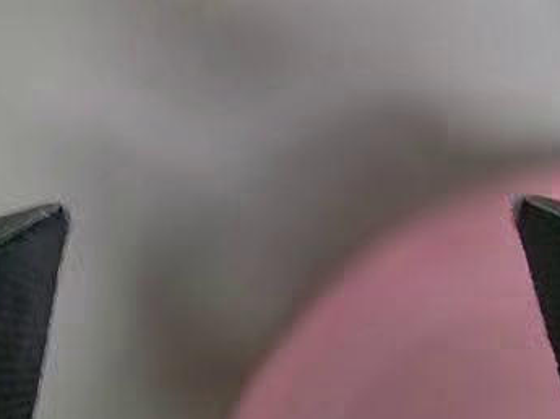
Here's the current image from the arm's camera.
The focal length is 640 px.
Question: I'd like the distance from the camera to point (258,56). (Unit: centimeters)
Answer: About 16.6 centimeters from the camera.

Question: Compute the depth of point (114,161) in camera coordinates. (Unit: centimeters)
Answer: 15.1 centimeters, roughly.

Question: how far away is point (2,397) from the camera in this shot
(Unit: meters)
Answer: I'd estimate 0.074 meters.

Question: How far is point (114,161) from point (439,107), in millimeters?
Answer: Roughly 85 millimeters in a straight line.

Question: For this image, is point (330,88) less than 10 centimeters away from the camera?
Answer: no

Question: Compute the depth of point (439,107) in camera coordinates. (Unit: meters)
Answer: 0.171 meters.

